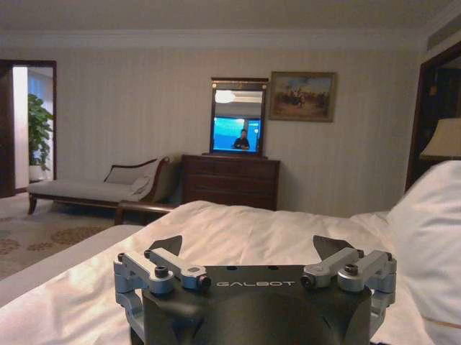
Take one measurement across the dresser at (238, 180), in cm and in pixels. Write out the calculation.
Physical size ≈ 109.8 cm
Edge pixels: (183, 176), (277, 184)
Size in the image = √((277 − 183)² + (184 − 176)²) = 94 px
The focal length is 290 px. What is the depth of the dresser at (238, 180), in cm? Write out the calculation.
Depth = focal length × physical size / size in the image = 290 × 109.8 / 94 = 338.7 cm
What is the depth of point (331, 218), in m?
1.655
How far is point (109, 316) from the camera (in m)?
0.627
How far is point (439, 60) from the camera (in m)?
2.901
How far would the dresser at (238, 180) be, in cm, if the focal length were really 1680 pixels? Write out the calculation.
Depth = focal length × physical size / size in the image = 1680 × 109.8 / 94 = 1962.4 cm
